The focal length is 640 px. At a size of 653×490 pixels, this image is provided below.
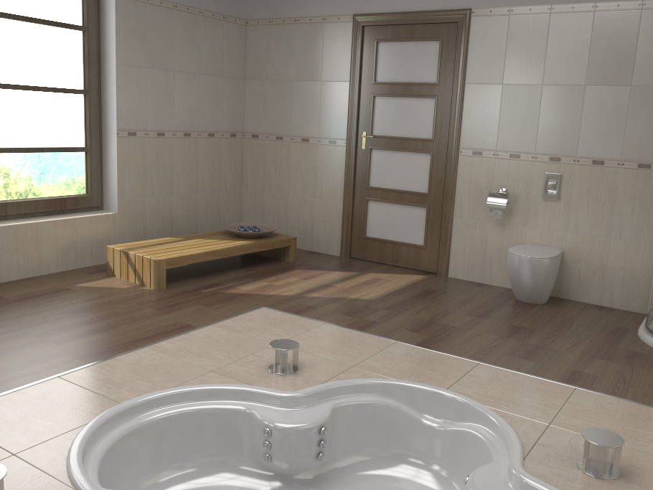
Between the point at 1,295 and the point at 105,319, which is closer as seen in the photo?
the point at 105,319

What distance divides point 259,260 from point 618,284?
287 cm

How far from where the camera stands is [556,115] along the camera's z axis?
182 inches

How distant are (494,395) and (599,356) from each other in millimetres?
952

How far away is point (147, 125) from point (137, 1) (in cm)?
97

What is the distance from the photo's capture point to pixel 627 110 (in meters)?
4.36

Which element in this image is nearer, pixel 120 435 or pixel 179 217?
pixel 120 435

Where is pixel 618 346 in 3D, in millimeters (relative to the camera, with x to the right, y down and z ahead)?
(1744, 605, 3776)

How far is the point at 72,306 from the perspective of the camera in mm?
4030

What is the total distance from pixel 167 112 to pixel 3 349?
2.77 meters

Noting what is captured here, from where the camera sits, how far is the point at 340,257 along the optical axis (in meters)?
5.82

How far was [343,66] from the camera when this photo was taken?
5582mm

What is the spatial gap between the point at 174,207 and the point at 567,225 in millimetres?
3315

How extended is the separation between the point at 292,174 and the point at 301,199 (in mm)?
248

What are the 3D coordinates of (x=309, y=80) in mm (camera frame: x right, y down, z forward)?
(-153, -1499, 5799)

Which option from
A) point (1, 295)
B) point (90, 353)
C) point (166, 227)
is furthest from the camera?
point (166, 227)

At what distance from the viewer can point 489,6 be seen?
15.7 feet

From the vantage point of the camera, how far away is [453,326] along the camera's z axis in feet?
13.1

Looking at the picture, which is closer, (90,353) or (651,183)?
(90,353)

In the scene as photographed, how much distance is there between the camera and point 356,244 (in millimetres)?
5770

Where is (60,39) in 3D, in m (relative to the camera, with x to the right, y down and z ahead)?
(-1.98, -1.54, 4.78)

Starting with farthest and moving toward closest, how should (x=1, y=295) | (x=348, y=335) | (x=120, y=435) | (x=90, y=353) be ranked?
1. (x=1, y=295)
2. (x=348, y=335)
3. (x=90, y=353)
4. (x=120, y=435)

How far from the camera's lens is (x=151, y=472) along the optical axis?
2774 mm
